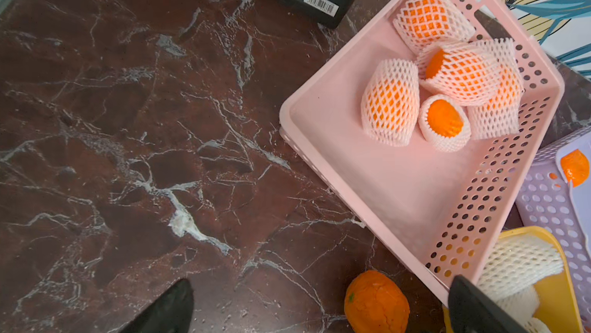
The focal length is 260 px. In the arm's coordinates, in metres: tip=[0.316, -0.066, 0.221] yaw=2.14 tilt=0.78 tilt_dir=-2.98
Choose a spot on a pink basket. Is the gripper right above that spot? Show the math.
Pink basket: pixel (432, 200)
Where the gripper would land: (252, 234)
Gap right in the image ≈ 0.239 m
Gap up in the image ≈ 0.034 m
Image right, in the arm's axes = (cos(yaw), sin(yaw)) = (cos(2.14), sin(2.14)) = (-0.539, 0.842)
Image up, in the arm's axes = (-sin(yaw), cos(yaw)) = (-0.842, -0.539)
Move = gap right × image right + gap up × image up = 0.239 × (-0.539, 0.842) + 0.034 × (-0.842, -0.539) = (-0.157, 0.183) m
New position = tip + move = (0.316, -0.066) + (-0.157, 0.183) = (0.159, 0.117) m
Distance to move = √((-0.157)² + 0.183²) = 0.241 m
Lined up (within 0.02 m)? 0.241 ≥ 0.02, so no
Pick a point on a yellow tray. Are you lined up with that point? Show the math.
Yellow tray: pixel (558, 312)
Where the gripper would land: (252, 234)
Gap right in the image ≈ 0.385 m
Gap up in the image ≈ -0.099 m
Image right, in the arm's axes = (cos(yaw), sin(yaw)) = (cos(2.14), sin(2.14)) = (-0.539, 0.842)
Image up, in the arm's axes = (-sin(yaw), cos(yaw)) = (-0.842, -0.539)
Move = gap right × image right + gap up × image up = 0.385 × (-0.539, 0.842) + (-0.099) × (-0.842, -0.539) = (-0.124, 0.378) m
New position = tip + move = (0.316, -0.066) + (-0.124, 0.378) = (0.192, 0.312) m
Distance to move = √((-0.124)² + 0.378²) = 0.398 m
Lined up (within 0.02 m)? 0.398 ≥ 0.02, so no
